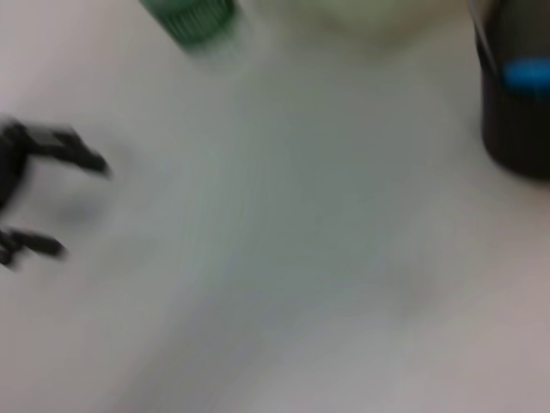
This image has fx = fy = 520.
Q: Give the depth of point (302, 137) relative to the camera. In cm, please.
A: In camera coordinates, point (302, 137) has a depth of 36.8 centimeters.
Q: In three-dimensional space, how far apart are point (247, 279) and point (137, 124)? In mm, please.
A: From point (247, 279) to point (137, 124) it is 166 millimeters.
